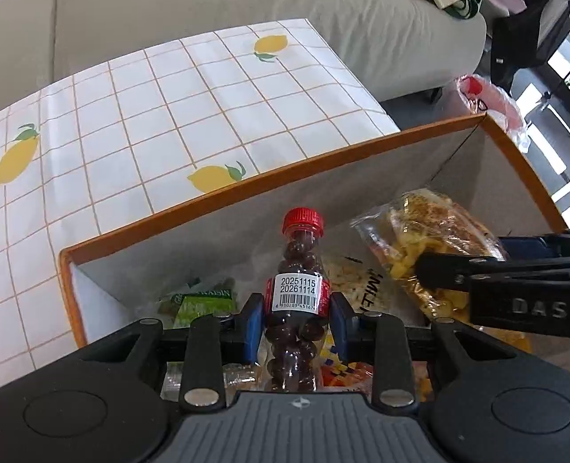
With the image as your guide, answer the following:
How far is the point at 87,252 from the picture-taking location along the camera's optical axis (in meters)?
0.129

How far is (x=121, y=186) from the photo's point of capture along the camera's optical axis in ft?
0.863

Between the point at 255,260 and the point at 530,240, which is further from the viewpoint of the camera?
the point at 255,260

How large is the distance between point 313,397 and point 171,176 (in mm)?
250

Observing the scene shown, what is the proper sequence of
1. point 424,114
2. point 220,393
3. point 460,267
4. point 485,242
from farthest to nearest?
point 424,114
point 485,242
point 460,267
point 220,393

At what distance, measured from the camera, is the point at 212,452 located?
0.047 meters

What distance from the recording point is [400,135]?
0.586 ft

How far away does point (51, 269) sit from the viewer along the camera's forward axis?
22.2 centimetres

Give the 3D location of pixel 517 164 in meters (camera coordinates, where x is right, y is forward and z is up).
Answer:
(0.176, 0.204, 0.050)

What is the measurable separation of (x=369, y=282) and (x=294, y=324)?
0.117m

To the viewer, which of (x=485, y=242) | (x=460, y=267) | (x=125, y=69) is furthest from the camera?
(x=125, y=69)

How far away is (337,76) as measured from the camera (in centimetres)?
37.1

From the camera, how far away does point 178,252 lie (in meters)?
0.173

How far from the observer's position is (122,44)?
1.165 ft

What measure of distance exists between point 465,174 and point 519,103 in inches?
73.88

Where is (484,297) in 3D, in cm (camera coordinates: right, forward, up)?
(8.6, 12.4, -2.9)

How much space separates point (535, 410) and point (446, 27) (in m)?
0.832

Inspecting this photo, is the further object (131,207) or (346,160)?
(131,207)

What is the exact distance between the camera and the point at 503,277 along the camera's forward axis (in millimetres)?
119

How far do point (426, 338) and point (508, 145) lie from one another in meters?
0.199

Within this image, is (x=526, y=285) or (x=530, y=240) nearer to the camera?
(x=526, y=285)

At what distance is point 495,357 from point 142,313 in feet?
0.710

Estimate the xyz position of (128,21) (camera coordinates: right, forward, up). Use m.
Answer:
(-0.232, 0.372, 0.302)
